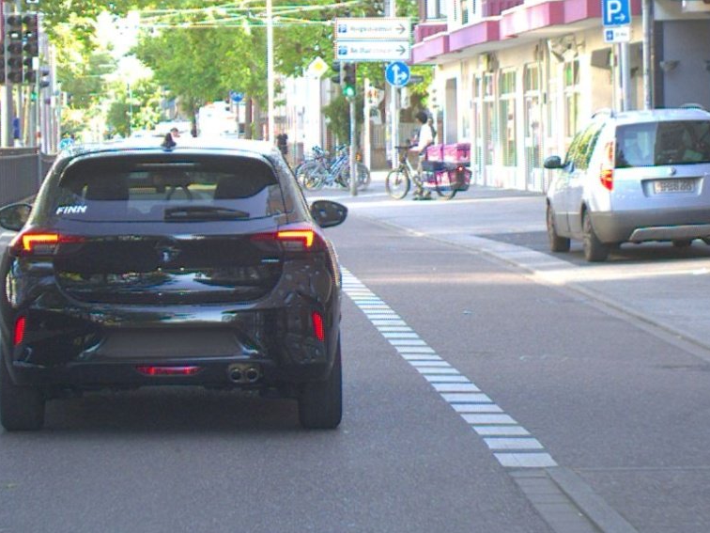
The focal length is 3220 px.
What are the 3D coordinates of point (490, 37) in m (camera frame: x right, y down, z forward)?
(3.20, -5.36, 75.95)

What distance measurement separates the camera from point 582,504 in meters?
13.6

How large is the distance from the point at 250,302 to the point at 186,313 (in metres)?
0.31

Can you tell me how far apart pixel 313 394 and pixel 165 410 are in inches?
28.1

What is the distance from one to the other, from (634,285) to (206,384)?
1739 cm

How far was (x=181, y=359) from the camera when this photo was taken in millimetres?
14880

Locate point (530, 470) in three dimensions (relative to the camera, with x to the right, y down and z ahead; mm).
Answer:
(804, 930, 14897)

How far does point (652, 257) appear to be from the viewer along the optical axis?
34925 millimetres

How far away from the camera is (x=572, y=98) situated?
70909 mm

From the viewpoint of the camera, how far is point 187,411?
15.0 meters

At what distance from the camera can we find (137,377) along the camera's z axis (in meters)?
14.7

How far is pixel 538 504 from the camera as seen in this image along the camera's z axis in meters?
13.6

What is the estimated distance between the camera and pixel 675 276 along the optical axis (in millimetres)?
33320

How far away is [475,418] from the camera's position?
697 inches

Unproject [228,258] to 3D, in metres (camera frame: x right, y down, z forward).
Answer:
(-0.58, -0.04, 14.91)

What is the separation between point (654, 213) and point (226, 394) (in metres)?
19.5
